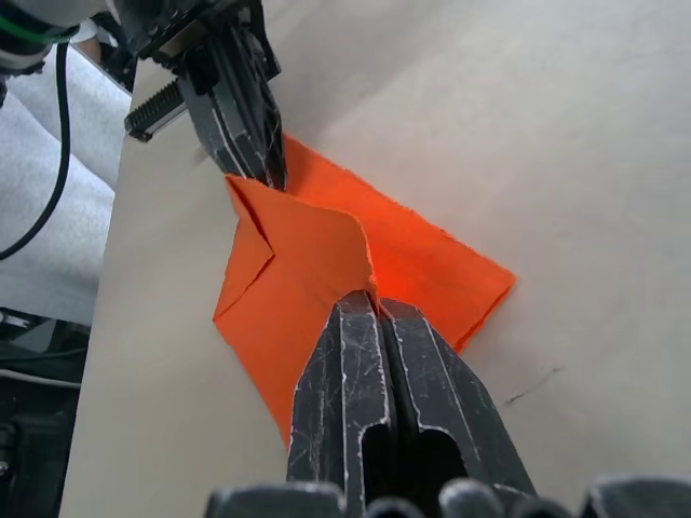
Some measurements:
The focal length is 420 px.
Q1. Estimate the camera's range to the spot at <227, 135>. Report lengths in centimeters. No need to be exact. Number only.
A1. 16

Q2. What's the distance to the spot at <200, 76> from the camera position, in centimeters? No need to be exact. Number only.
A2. 16

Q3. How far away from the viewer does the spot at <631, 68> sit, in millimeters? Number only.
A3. 104

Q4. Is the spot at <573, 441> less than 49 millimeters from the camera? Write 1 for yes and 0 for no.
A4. 0

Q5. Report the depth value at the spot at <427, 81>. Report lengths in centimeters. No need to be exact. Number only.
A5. 14

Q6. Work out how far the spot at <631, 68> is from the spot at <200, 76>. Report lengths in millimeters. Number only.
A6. 143

